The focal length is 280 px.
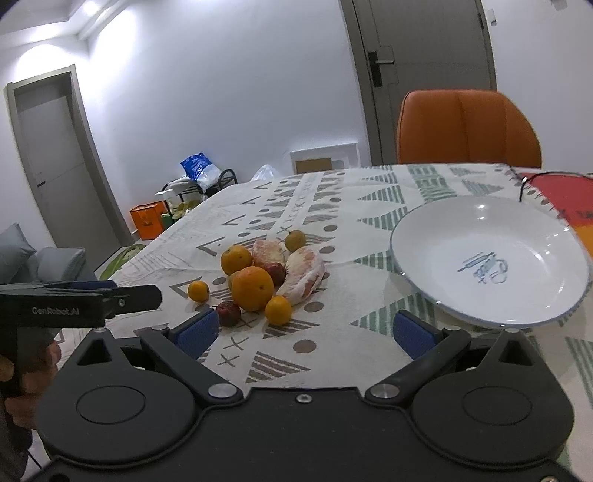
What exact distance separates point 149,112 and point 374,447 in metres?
2.542

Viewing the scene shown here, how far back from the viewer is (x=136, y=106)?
186.6 centimetres

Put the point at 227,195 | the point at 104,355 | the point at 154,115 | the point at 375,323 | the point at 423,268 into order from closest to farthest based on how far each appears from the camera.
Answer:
the point at 104,355, the point at 375,323, the point at 423,268, the point at 227,195, the point at 154,115

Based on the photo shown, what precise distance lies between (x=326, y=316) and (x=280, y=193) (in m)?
0.353

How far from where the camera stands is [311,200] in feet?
1.557

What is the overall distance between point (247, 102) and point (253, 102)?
43 millimetres

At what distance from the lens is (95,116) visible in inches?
75.41

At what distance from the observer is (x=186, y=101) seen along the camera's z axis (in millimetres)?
1776

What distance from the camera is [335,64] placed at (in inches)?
56.67

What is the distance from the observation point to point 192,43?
1.500 metres

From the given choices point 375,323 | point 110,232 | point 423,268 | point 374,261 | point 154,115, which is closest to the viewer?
point 375,323

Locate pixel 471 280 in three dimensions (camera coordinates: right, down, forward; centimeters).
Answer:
(15.9, 3.4, 22.8)

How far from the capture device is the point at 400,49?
128.5cm

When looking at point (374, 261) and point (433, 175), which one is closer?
point (374, 261)

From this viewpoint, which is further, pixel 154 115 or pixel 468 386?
pixel 154 115

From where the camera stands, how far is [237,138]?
1.870 metres

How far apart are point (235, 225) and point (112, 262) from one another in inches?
98.27

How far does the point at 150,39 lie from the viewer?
1503 mm

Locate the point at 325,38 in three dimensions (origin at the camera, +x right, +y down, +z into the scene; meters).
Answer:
(0.128, -1.269, 1.356)

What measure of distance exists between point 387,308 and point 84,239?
2841 mm

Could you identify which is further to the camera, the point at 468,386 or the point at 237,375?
the point at 237,375

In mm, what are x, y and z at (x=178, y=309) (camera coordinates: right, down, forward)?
(-146, 74, 291)

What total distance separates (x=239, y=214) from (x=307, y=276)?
0.875ft
